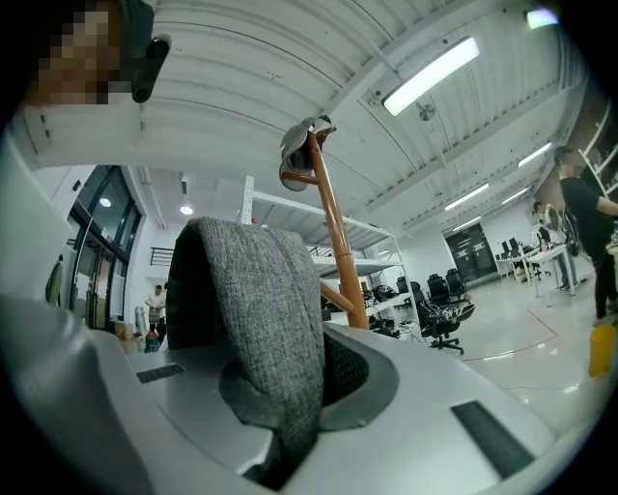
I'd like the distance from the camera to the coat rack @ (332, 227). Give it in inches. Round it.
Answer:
11 in
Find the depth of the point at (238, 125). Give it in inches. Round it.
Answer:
46 in
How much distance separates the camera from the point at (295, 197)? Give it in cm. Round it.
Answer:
234 cm
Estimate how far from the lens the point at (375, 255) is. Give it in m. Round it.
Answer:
2.33 m
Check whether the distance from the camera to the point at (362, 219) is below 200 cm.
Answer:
no
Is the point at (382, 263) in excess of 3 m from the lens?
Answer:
no
